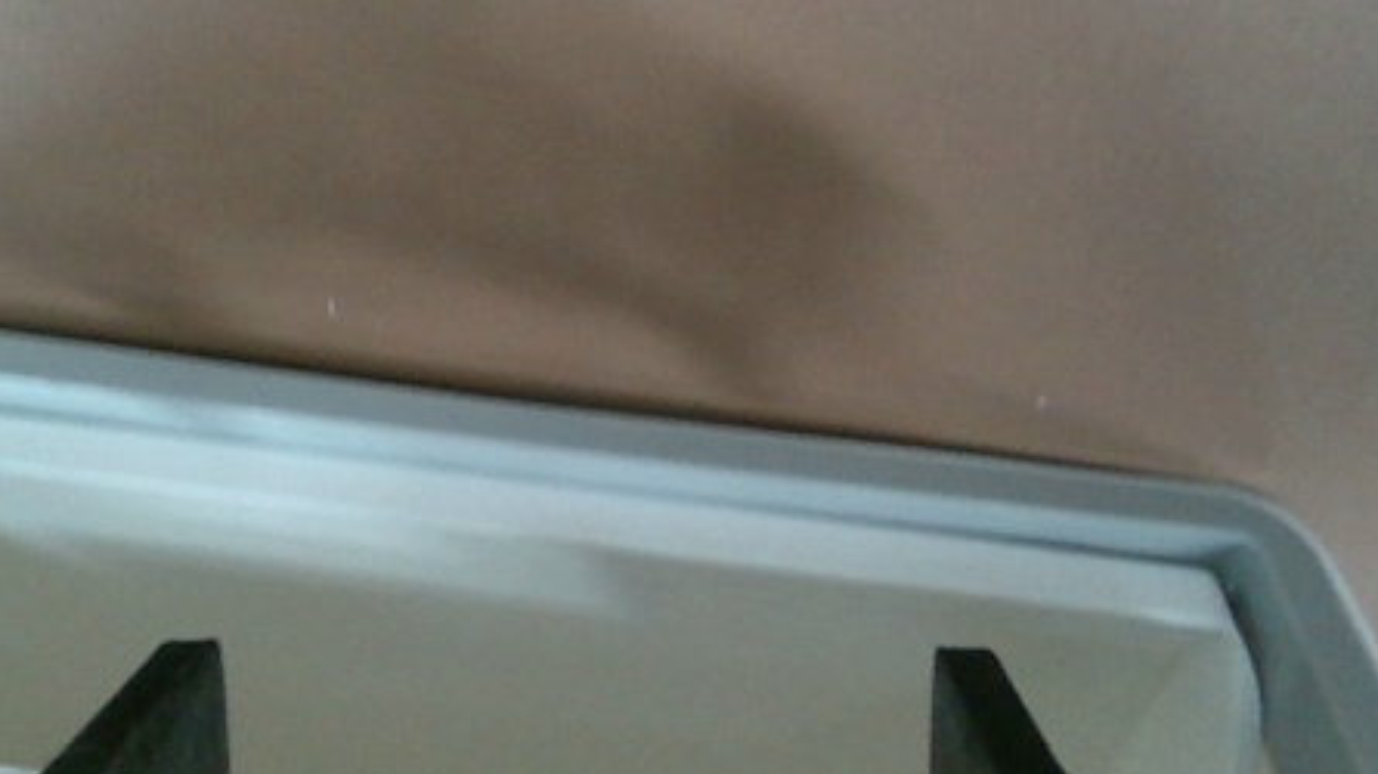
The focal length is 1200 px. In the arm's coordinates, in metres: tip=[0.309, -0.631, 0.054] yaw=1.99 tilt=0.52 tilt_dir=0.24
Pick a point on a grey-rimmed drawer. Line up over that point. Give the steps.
Grey-rimmed drawer: pixel (586, 438)
Going straight down, the gripper lands at: (620, 465)
Error right in the image ≈ -0.007 m
Error up in the image ≈ 0.002 m
Image right, in the arm's axes = (cos(yaw), sin(yaw)) = (cos(1.99), sin(1.99)) = (-0.407, 0.913)
Image up, in the arm's axes = (-sin(yaw), cos(yaw)) = (-0.913, -0.407)
Move = error right × image right + error up × image up = -0.007 × (-0.407, 0.913) + 0.002 × (-0.913, -0.407) = (0.001, -0.007) m
Target = tip + move = (0.309, -0.631) + (0.001, -0.007) = (0.310, -0.638) m
Distance to move = √(0.001² + (-0.007)²) = 0.007 m
Lined up to begin with (within 0.02 m)? 0.007 < 0.02, so yes
